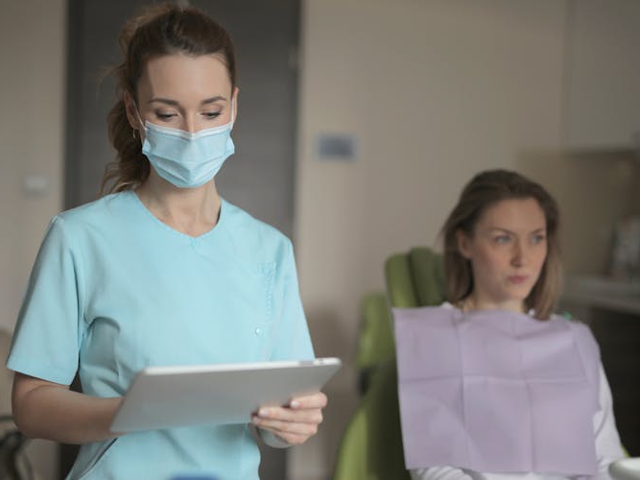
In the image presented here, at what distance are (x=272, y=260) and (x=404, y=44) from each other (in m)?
2.39

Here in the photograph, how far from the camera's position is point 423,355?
184cm

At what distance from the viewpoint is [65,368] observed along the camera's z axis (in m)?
1.12

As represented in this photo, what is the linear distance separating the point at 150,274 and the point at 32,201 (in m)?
2.02

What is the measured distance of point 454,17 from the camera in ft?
11.6

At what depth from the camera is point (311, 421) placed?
109cm

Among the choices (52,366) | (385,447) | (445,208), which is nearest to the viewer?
(52,366)

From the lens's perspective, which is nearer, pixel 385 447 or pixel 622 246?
pixel 385 447

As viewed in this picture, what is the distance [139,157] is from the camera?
4.20ft

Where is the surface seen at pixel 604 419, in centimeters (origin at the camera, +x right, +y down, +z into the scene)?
(66, 42, 183)

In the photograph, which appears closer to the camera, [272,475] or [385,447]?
[385,447]

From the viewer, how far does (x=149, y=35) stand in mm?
1155

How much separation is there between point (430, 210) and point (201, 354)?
2.53 m

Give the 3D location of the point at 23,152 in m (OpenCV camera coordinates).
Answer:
(-1.14, -0.34, 2.97)

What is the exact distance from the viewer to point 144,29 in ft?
3.85

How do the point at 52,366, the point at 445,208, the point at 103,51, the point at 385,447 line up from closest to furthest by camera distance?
1. the point at 52,366
2. the point at 385,447
3. the point at 103,51
4. the point at 445,208

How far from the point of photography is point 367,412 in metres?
1.86

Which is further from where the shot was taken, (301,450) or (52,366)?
(301,450)

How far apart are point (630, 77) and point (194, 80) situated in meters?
2.75

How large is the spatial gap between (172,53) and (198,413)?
0.51 metres

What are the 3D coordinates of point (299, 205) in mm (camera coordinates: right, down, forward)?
(-87, -147, 3353)

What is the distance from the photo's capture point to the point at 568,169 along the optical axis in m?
3.81

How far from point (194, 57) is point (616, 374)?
278cm
